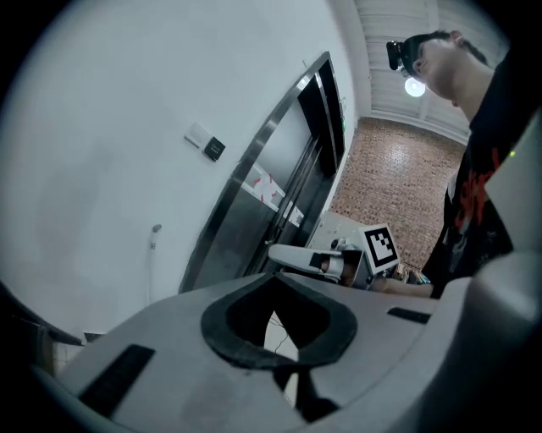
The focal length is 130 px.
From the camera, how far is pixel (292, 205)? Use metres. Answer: 1.610 m.
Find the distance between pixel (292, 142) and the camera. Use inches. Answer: 49.6 in.
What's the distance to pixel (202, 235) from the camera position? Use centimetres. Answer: 62.9 cm.
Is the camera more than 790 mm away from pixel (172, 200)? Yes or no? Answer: No.
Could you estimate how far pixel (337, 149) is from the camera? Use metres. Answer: 2.183 m.
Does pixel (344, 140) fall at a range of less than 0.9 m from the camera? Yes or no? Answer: No.
